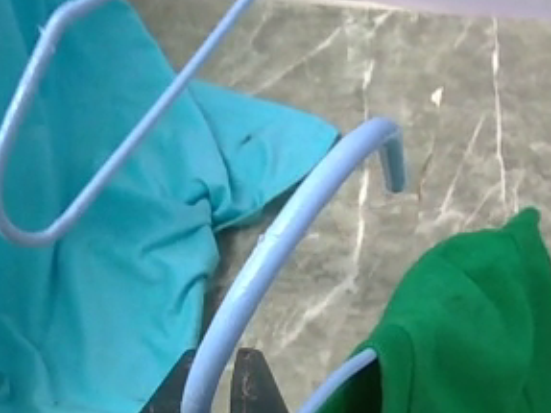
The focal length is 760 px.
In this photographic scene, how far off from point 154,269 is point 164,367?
70 mm

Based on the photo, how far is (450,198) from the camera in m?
0.550

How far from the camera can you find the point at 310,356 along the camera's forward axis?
1.633 ft

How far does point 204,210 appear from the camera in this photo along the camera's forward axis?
1.769ft

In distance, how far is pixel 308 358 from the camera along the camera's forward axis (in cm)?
49.7

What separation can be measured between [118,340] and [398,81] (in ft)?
0.989

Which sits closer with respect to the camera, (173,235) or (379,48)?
(173,235)

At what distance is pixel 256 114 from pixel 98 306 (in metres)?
0.197

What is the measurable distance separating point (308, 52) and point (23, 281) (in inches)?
11.75

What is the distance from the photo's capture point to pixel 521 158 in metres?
0.561

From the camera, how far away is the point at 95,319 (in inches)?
20.34

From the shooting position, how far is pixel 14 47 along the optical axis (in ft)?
1.783

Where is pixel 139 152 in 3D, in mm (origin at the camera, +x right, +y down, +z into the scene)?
(-107, -41, 594)

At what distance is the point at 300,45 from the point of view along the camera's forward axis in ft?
2.150

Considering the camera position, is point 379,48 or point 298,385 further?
point 379,48

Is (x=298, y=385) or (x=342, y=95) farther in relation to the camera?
(x=342, y=95)

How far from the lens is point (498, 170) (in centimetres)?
55.8

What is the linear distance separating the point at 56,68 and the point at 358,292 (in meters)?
0.299

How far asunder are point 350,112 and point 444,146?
80 millimetres

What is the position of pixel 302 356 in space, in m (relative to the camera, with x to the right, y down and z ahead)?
(0.018, 0.100, 0.498)

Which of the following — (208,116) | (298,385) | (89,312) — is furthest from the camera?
(208,116)

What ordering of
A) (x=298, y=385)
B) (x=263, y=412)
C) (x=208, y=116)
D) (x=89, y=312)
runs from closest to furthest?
(x=263, y=412) < (x=298, y=385) < (x=89, y=312) < (x=208, y=116)

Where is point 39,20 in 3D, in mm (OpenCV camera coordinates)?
(-177, -139, 572)
